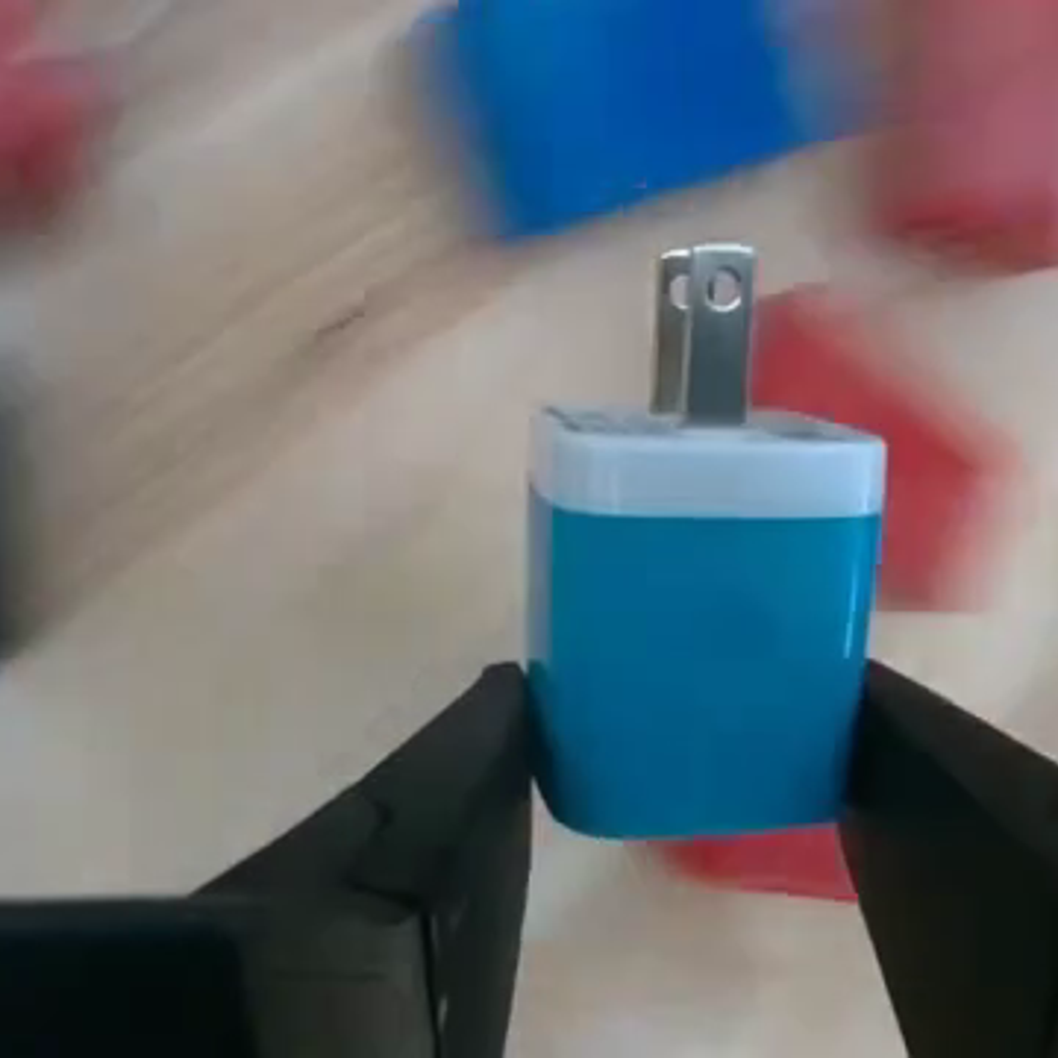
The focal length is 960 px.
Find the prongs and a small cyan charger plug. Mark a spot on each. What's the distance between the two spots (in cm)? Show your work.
Prongs: pixel (695, 333), depth ≈ 8.8 cm
Small cyan charger plug: pixel (706, 601), depth ≈ 8.5 cm
Difference across the image ≈ 2.4 cm
Depth difference = 8.8 − 8.5 = 0.3 cm
Straight-line distance = √(difference across the image² + depth difference²) = √(2.4² + 0.3²) = 2.4 cm
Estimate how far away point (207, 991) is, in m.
0.04
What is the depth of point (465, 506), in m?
0.15
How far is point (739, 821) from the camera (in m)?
0.09
